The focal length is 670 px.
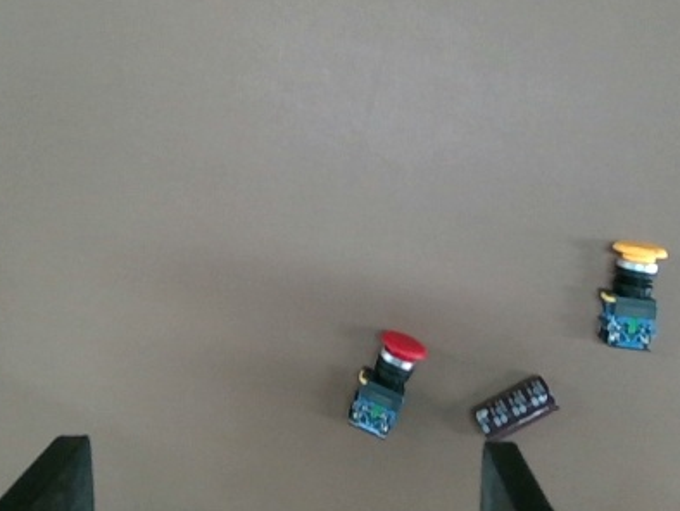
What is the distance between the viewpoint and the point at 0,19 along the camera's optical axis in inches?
21.30

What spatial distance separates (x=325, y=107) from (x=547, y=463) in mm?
342

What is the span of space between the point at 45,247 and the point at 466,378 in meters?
0.37

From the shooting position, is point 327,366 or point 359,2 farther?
point 327,366

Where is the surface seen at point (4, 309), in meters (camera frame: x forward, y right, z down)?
(0.572, -0.288, 0.046)

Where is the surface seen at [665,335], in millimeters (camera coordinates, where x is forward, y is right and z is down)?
(536, 259, 64)

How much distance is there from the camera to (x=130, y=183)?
551 millimetres

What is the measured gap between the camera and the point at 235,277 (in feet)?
1.82

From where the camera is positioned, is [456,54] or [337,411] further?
[337,411]

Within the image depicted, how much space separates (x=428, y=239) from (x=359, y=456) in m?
0.19

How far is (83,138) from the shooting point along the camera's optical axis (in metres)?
0.55

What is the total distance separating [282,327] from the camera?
0.56 m

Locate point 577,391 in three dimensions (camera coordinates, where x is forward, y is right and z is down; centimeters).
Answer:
(54.6, 19.2, 10.9)

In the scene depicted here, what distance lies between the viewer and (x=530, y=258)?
0.54m

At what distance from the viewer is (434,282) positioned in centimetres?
54.3

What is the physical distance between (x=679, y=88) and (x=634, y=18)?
6.5 cm

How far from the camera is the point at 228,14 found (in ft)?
1.73

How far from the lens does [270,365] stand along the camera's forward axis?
0.56 m

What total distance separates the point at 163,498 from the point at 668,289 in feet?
1.49

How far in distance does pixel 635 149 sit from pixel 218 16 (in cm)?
34.9
